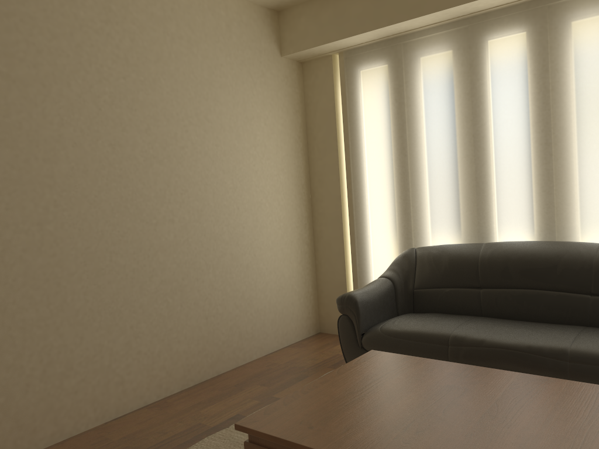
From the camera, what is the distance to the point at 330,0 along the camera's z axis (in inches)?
169

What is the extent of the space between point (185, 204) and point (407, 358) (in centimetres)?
198

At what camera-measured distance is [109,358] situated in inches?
130

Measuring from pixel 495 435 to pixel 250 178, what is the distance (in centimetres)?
300

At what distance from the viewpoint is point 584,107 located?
3.47 meters

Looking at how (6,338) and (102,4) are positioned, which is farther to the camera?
(102,4)

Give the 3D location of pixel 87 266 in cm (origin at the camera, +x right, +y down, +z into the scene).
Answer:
(-131, 26, 320)

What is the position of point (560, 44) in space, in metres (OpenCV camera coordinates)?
(1.77, -1.22, 3.53)

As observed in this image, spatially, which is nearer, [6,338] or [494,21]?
[6,338]

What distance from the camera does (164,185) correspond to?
3656 millimetres

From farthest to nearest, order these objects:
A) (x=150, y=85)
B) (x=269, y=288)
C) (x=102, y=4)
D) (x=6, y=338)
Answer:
1. (x=269, y=288)
2. (x=150, y=85)
3. (x=102, y=4)
4. (x=6, y=338)

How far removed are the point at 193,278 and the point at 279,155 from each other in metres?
1.43

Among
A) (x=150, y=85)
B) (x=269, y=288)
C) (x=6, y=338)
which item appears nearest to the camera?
(x=6, y=338)

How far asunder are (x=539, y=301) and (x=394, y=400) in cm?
167

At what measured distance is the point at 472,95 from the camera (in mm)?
3923

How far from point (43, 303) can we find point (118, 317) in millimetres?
500

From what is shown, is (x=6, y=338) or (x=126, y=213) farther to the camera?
(x=126, y=213)

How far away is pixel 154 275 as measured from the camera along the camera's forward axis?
3.58m

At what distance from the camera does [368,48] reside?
4.44m

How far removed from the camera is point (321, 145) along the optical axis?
4853 mm

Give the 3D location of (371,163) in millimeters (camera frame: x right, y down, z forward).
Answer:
(624, -533, 4520)

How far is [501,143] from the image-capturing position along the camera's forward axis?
3826 millimetres

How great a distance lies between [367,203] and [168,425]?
2.44 metres
